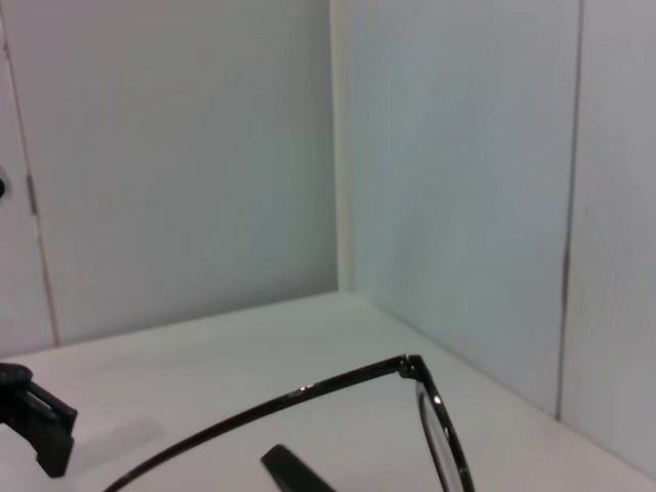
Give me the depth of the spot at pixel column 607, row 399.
Roughly 0.526 m from the viewpoint.
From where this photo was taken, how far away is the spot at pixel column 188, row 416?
Around 0.616 m.
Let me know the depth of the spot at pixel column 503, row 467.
It's 0.529 m away.
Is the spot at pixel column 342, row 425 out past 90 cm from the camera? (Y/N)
N
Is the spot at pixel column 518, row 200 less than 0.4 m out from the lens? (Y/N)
N
